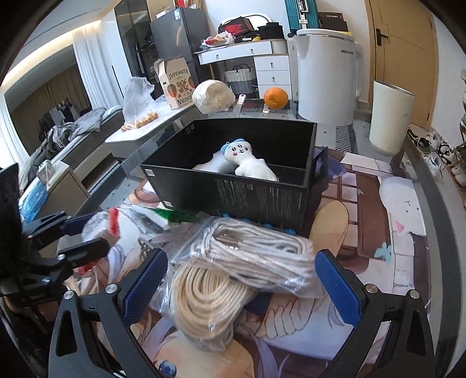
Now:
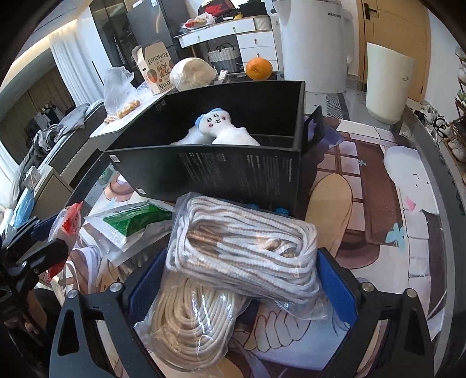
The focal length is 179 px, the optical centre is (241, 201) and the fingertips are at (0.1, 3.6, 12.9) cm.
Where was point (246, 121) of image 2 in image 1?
[264, 152]
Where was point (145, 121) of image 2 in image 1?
[175, 141]
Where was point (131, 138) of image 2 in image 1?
[165, 156]
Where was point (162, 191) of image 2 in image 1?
[186, 205]
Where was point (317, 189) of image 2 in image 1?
[320, 213]
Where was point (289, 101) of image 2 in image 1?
[302, 140]
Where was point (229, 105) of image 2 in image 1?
[251, 136]
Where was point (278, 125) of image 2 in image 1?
[292, 158]
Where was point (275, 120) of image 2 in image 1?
[289, 153]
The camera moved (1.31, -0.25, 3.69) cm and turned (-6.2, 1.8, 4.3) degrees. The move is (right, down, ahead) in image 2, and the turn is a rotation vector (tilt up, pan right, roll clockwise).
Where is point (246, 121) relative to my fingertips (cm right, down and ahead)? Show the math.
Same point in image 1: (264, 152)
Lens distortion: small
With the camera's turn undone = (264, 152) rotated by (6.2, -1.8, -4.3) degrees = (254, 129)
Shift in x = 254 - 246 = 8 px, too small to triangulate
Estimated depth ≈ 19.2 cm
Right of the camera ≈ 0.5 cm
Down from the camera ≈ -9.2 cm
Offset = (right, down, depth) - fingertips = (0.5, -9.2, 19.2) - (0.1, 3.6, 12.9) = (0.4, -12.8, 6.3) cm
Between the fingers? no
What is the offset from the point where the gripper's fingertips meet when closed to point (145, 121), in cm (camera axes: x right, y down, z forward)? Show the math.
Same point in image 1: (175, 141)
Lens distortion: too large to triangulate
Estimated depth ≈ 17.2 cm
Right of the camera ≈ -11.3 cm
Down from the camera ≈ -9.4 cm
Offset = (right, down, depth) - fingertips = (-11.3, -9.4, 17.2) - (0.1, 3.6, 12.9) = (-11.4, -13.0, 4.3) cm
Between the fingers? no
